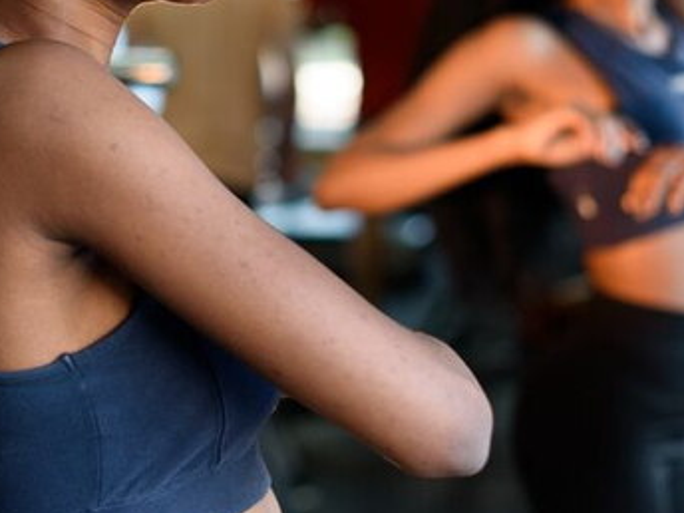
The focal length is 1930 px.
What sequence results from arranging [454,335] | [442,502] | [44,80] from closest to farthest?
[44,80], [442,502], [454,335]

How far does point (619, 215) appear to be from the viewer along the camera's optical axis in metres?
2.66

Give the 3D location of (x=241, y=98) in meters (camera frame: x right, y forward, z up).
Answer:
(-0.30, 5.81, 0.48)

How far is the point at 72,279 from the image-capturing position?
3.75 ft

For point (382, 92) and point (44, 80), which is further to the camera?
point (382, 92)

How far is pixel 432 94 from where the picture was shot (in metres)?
2.70

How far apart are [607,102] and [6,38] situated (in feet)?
5.27

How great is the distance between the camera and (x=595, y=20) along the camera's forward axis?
272 centimetres

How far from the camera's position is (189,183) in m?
1.10

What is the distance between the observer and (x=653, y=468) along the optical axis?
259cm

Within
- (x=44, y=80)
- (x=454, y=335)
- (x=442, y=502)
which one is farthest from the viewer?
(x=454, y=335)

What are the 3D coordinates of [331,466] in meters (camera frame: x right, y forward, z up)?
(-0.03, 5.58, -0.60)

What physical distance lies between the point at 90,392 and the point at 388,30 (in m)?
5.41

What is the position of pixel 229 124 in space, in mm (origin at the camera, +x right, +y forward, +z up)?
(-334, 5751, 394)

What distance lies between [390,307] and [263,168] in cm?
92

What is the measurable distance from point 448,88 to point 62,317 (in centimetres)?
161

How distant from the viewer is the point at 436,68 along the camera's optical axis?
2.71 metres

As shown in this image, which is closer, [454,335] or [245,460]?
[245,460]

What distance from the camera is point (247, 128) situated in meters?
5.81

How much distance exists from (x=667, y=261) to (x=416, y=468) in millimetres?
1524

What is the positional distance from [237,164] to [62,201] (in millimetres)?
4671

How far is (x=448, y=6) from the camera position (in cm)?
282

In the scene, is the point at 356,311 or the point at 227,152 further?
the point at 227,152
